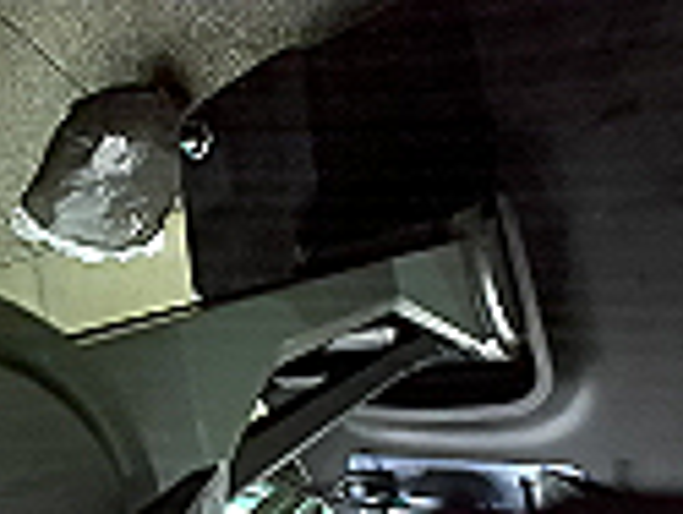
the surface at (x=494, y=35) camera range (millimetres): 430
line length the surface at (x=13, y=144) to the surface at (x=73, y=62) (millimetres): 394
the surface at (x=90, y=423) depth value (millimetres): 121
